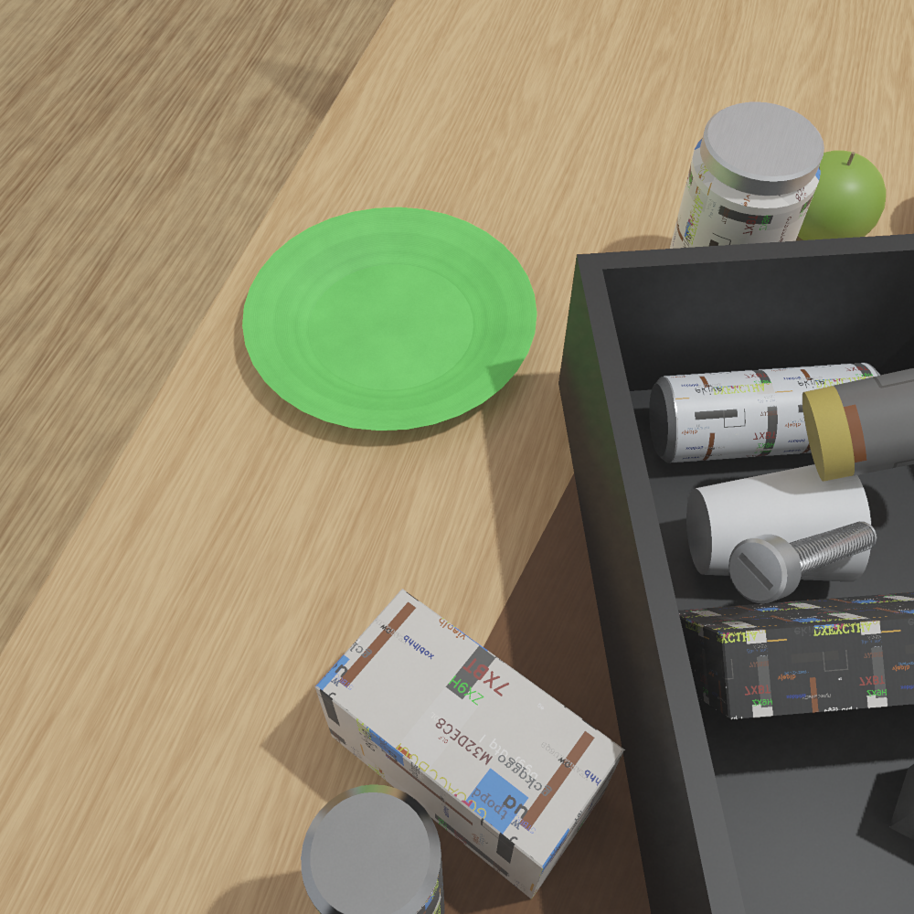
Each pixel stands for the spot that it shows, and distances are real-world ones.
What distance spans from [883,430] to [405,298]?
334mm

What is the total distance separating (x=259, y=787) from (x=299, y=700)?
0.05 m

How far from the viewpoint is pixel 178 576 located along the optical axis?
584 millimetres

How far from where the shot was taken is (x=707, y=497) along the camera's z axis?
1.778 feet

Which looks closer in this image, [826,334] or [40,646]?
[40,646]

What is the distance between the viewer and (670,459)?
1.966 ft

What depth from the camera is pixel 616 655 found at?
52.5cm

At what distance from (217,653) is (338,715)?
0.11 m

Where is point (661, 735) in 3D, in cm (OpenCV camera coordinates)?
(9.0, 12.2, 43.6)

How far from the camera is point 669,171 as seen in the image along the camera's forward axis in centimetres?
77.5

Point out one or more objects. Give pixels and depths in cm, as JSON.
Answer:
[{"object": "box", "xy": [468, 739], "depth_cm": 45.3}, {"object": "bolt", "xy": [783, 562], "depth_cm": 44.5}]

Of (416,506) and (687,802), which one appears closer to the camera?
(687,802)

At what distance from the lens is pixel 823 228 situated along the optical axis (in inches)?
27.28

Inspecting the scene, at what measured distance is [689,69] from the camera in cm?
84.4

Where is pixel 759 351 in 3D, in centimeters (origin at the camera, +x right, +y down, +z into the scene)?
(19.2, -6.7, 62.9)

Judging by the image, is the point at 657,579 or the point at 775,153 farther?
the point at 775,153

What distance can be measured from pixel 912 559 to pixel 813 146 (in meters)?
0.25

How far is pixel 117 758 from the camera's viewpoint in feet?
1.73
